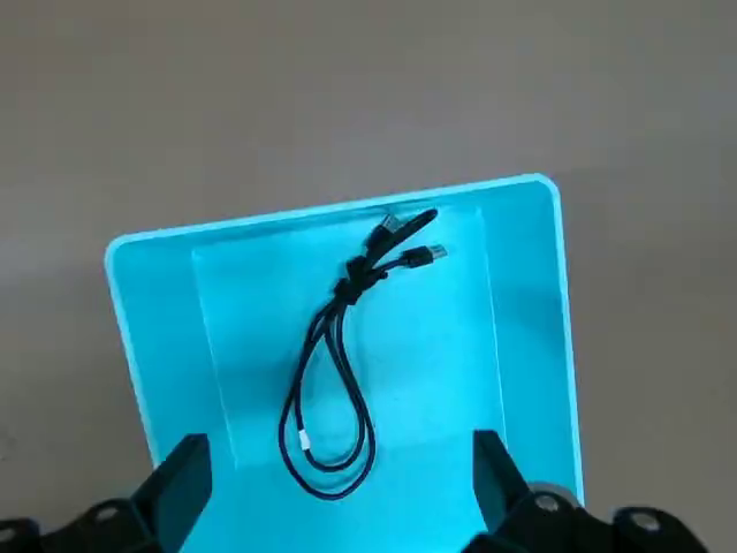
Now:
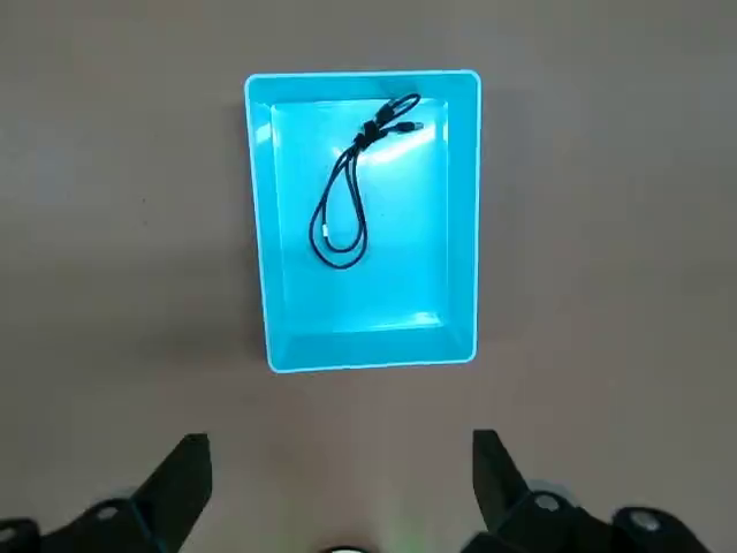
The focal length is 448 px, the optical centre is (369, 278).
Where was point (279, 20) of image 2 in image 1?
[185, 111]
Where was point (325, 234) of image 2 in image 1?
[304, 445]
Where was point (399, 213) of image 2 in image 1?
[421, 392]
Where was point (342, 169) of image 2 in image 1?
[321, 338]
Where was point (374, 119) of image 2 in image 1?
[364, 252]
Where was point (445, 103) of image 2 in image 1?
[477, 209]
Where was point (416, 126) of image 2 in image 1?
[434, 253]
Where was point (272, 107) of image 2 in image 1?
[190, 253]
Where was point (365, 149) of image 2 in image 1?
[355, 302]
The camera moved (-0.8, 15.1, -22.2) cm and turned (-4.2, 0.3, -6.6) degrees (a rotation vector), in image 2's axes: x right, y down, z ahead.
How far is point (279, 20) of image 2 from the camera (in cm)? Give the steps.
Same point in image 1: (185, 111)
Lens distortion: small
With the camera's turn undone = (185, 111) rotated by (4.2, -0.3, 6.6) degrees = (199, 51)
Shift in x = 199 - 279 = -80 px
Pixels from centre = 199 - 369 = -170 px
Depth = (focal length * move right - pixels from centre * move ahead) / shift = (448 * (-0.8) - (-170) * (-22.2)) / (-80) = (-358.4 - 3774) / (-80) = -4132.4 / (-80) = 51.7 cm
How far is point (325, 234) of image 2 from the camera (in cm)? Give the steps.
Same point in image 1: (304, 445)
Lens distortion: small
With the camera's turn undone = (304, 445) rotated by (4.2, -0.3, 6.6) degrees = (287, 400)
Shift in y = 400 - 234 = 166 px
Pixels from centre = 400 - 278 = 122 px
Depth = (focal length * move down - pixels from centre * move ahead) / shift = (448 * 15.1 - 122 * (-22.2)) / 166 = (6764.8 - (-2708.4)) / 166 = 9473.2 / 166 = 57.1 cm
